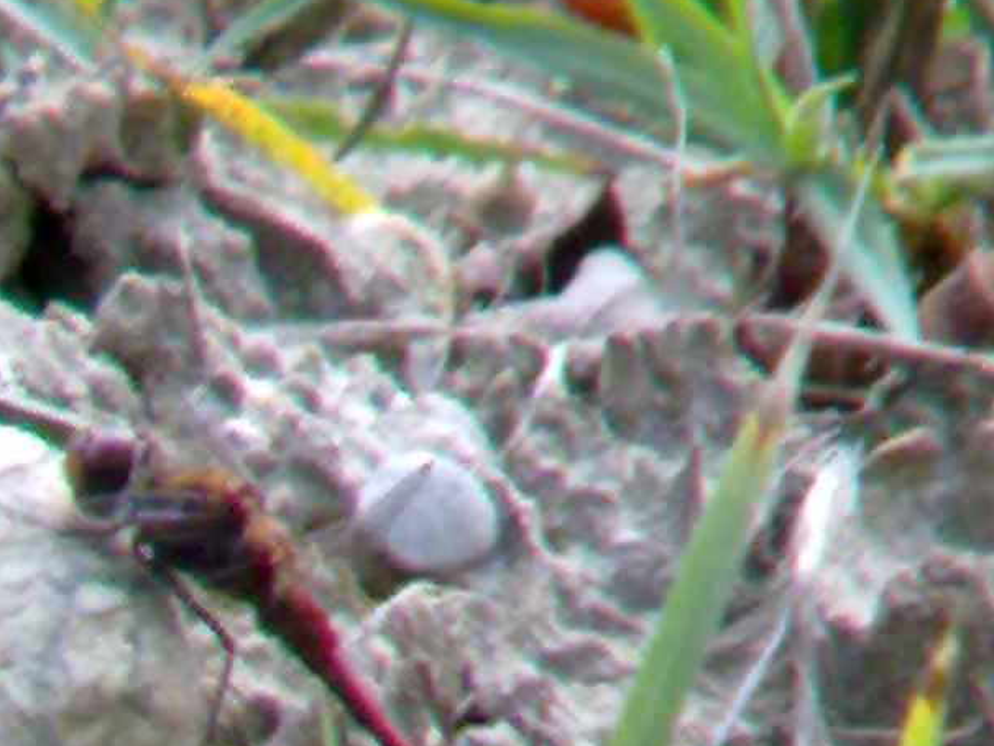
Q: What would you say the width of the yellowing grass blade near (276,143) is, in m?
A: roughly 0.003 metres
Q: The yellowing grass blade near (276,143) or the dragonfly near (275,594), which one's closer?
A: the dragonfly
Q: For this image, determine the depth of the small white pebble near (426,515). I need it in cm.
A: roughly 25.0 centimetres
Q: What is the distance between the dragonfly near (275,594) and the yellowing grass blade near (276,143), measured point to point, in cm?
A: roughly 5.1 centimetres
